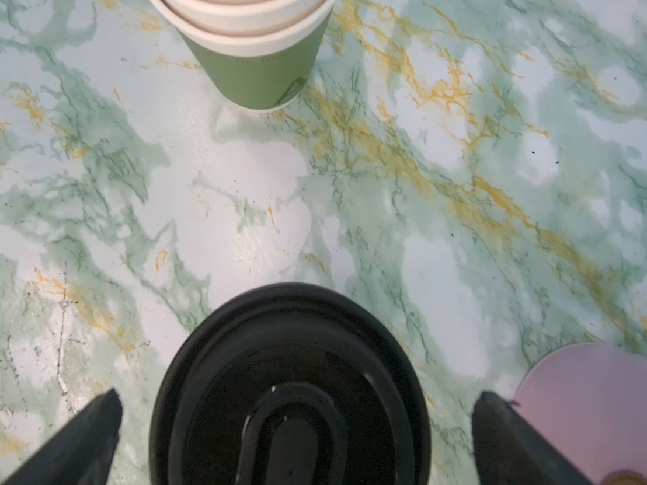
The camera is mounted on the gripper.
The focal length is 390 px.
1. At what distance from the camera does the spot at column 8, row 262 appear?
Approx. 22.2 cm
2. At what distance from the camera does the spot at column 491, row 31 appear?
Approx. 26.5 cm
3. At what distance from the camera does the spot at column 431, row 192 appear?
Approx. 25.6 cm
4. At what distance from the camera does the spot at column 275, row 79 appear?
Approx. 18.6 cm
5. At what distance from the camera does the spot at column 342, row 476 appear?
Approx. 12.0 cm
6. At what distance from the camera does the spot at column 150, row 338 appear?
Approx. 23.1 cm
